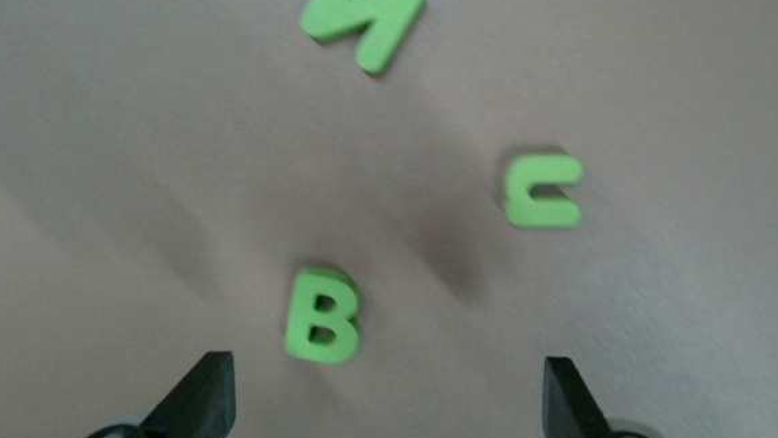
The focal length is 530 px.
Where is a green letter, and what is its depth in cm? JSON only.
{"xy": [320, 324], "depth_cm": 18.5}
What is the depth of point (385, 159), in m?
0.182
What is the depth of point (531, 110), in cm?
17.9
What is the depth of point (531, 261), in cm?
18.8
